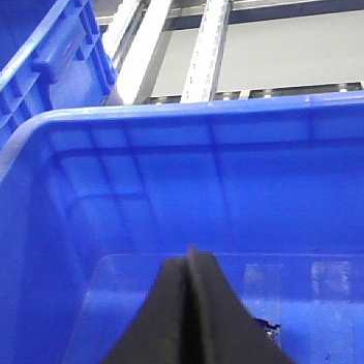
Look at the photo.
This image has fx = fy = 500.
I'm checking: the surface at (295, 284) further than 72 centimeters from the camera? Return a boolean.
False
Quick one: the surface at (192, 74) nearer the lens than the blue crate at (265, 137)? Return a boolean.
False
